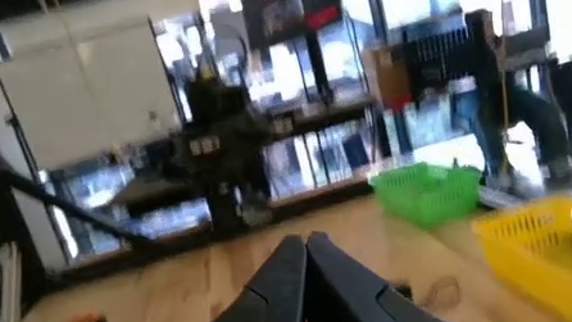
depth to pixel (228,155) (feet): 2.0
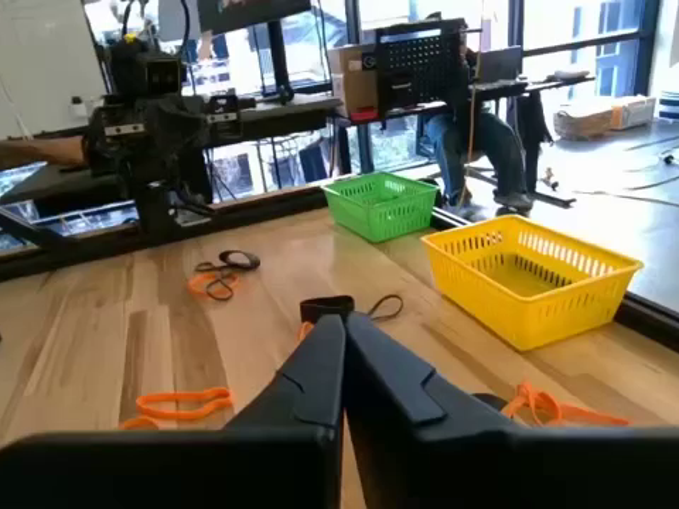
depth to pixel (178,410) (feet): 1.1
